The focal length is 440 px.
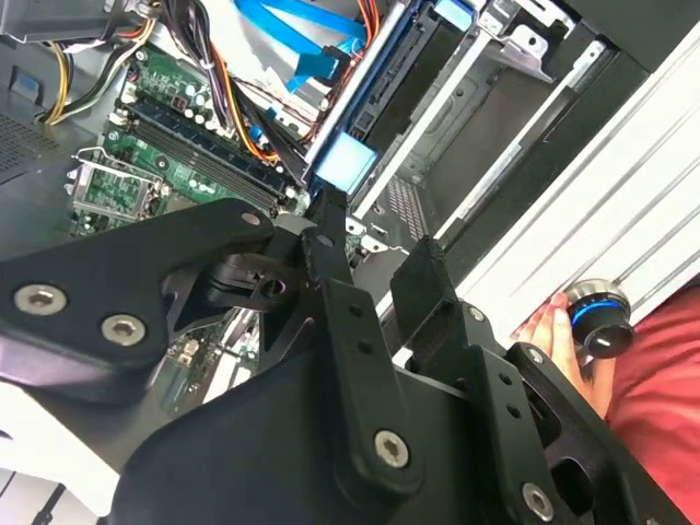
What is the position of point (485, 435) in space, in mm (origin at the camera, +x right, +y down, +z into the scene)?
(24, 31, 77)

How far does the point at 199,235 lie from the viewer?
92 millimetres

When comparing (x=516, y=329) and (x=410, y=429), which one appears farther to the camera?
(x=516, y=329)

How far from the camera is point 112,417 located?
0.209ft

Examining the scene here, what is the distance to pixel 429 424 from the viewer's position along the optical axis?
79 mm

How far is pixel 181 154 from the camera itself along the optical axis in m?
0.36

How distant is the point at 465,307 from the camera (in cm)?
11.8

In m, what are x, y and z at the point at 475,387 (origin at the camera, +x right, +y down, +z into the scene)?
(0.026, 0.026, 0.089)

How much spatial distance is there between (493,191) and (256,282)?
0.482ft

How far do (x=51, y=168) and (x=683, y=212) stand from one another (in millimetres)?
535

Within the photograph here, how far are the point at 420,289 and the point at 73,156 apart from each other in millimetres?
328

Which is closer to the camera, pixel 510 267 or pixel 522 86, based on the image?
pixel 522 86

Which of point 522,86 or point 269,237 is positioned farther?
point 522,86

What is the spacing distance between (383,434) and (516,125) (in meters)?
0.23

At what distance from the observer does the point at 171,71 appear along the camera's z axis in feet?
1.09

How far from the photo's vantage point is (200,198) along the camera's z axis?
0.39 meters

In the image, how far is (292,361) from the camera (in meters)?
0.08

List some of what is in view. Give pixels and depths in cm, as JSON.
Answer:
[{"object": "blue-ringed knob", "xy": [596, 317], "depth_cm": 41.0}]
